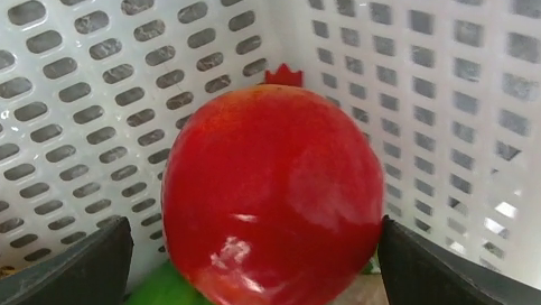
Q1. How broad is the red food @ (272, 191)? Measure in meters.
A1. 0.070

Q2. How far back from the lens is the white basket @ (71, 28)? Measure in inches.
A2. 5.4

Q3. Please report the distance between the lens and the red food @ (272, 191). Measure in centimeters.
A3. 11.8

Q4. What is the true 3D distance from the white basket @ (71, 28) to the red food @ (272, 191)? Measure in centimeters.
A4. 8.3

